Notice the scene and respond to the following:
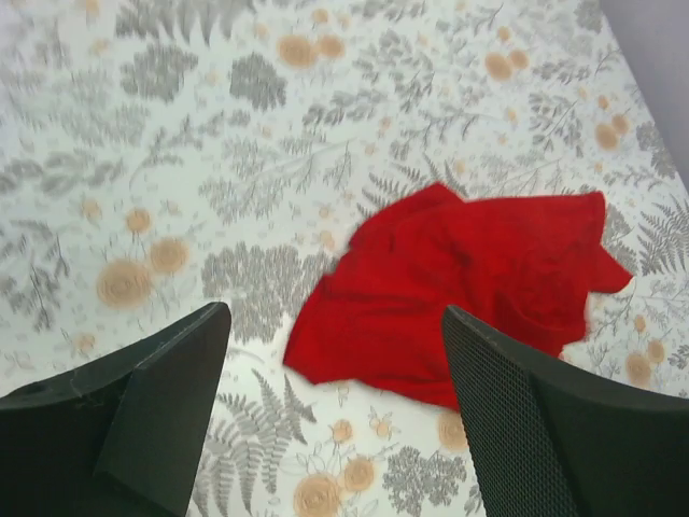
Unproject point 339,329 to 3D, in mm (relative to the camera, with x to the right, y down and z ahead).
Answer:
(3, 57, 361)

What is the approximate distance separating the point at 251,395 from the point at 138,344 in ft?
0.871

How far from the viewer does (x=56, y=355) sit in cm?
31.3

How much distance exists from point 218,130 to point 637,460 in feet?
1.305

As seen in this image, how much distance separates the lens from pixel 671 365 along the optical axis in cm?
51.2

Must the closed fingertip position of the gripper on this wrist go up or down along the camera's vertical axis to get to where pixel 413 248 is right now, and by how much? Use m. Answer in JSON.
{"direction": "up", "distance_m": 0.031}

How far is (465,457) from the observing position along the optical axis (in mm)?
400

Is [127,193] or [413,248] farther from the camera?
[413,248]

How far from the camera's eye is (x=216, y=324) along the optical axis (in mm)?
136

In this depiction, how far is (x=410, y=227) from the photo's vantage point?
15.62 inches

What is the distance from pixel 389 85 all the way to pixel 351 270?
8.99 inches

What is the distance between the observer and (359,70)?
458 mm

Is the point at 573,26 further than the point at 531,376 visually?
Yes

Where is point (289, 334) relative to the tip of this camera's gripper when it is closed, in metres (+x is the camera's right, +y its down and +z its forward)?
(-0.040, 0.045, 0.222)

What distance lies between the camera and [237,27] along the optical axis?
0.421 m

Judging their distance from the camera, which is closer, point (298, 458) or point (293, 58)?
point (298, 458)

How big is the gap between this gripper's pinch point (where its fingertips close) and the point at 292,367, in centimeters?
22.4

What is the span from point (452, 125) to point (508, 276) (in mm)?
183

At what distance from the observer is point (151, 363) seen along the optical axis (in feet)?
0.296

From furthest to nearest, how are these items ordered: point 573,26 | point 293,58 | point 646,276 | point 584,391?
point 573,26, point 646,276, point 293,58, point 584,391

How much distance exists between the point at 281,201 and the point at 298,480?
0.798 feet

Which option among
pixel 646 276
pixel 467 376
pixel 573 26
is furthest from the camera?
pixel 573 26

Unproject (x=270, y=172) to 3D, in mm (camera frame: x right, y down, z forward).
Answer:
(-62, -85, 399)

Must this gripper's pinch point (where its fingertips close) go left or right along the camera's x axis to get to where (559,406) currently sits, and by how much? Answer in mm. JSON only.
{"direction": "right", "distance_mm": 39}

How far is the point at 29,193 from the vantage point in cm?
33.0

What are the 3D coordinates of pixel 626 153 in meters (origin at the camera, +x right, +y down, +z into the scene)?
(0.396, -0.149, 0.570)

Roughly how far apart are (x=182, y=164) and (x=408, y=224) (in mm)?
212
